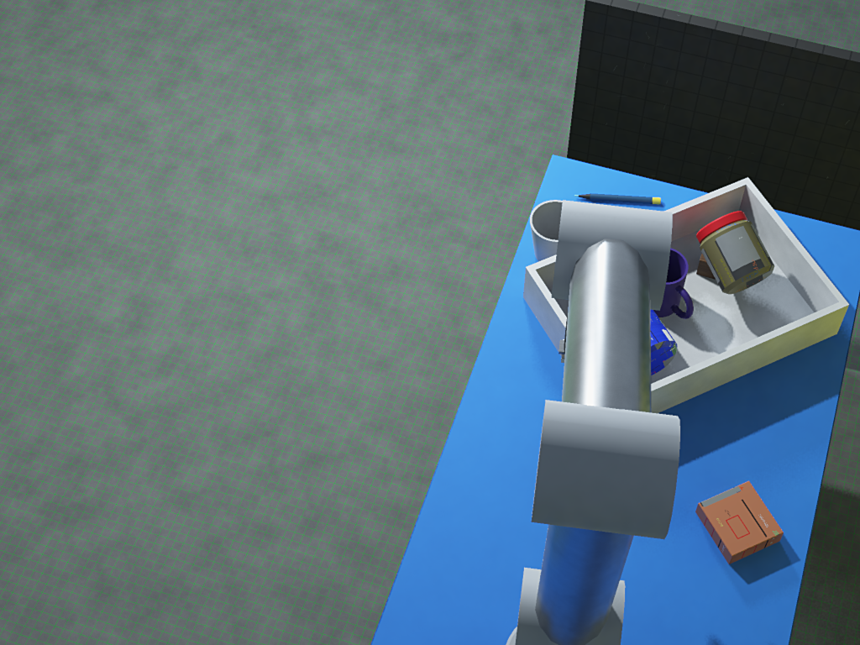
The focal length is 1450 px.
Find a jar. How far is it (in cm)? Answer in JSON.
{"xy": [735, 253], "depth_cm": 206.2}
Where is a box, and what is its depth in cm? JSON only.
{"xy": [739, 522], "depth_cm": 191.7}
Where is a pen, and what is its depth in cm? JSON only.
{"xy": [621, 198], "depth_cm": 224.8}
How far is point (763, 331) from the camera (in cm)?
211.7
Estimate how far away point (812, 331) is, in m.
2.069
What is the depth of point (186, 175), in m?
3.101
